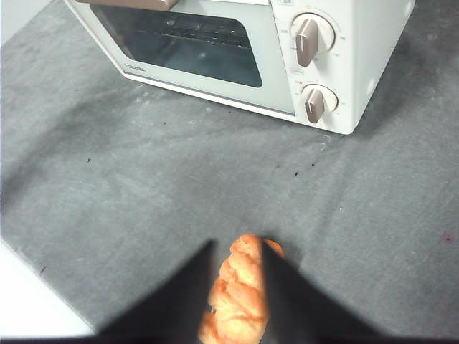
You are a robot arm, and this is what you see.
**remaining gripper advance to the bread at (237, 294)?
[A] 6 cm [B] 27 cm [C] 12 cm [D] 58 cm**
C

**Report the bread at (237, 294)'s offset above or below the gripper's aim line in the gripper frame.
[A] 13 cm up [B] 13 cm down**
B

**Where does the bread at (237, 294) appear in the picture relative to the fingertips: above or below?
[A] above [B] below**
B

